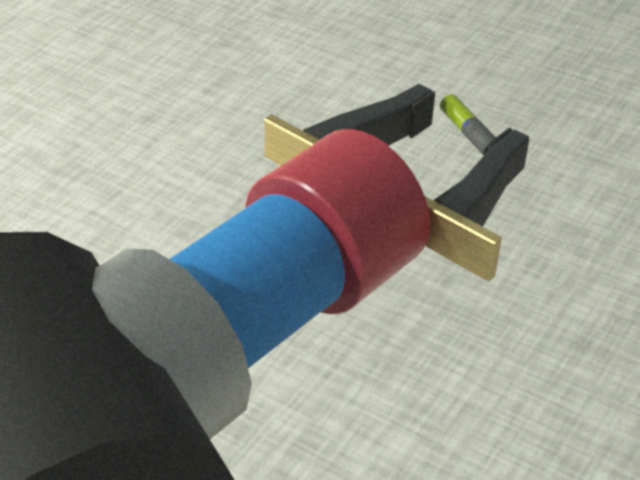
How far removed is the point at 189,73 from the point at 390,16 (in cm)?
22.1

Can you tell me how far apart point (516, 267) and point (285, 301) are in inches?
19.83

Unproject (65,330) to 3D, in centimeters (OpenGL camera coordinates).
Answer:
(-8.7, -3.1, -40.4)

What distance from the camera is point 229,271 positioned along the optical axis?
46.3cm

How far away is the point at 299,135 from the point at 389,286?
39.4 cm

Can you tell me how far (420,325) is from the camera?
906mm

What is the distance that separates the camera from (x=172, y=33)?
122.2cm

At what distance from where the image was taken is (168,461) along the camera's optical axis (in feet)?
1.263

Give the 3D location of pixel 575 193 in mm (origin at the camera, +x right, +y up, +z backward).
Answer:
(218, 40, -1011)

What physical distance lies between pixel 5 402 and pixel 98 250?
61.3cm

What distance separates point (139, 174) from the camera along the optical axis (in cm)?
105.4

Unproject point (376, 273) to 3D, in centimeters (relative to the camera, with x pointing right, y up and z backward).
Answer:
(2.4, -1.4, -50.4)

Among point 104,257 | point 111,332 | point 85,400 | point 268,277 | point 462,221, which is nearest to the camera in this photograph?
point 85,400

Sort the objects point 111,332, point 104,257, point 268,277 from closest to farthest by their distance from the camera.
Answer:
point 111,332
point 268,277
point 104,257

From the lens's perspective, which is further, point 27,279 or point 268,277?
point 268,277

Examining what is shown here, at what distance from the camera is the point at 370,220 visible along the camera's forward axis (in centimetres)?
49.6

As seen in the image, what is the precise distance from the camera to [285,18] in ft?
4.049

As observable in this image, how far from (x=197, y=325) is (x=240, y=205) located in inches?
23.17

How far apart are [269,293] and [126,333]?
2.73 inches

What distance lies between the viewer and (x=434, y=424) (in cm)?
83.5

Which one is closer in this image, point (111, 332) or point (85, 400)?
point (85, 400)

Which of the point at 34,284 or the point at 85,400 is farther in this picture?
the point at 34,284

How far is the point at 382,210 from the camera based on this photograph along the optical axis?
50.1 centimetres
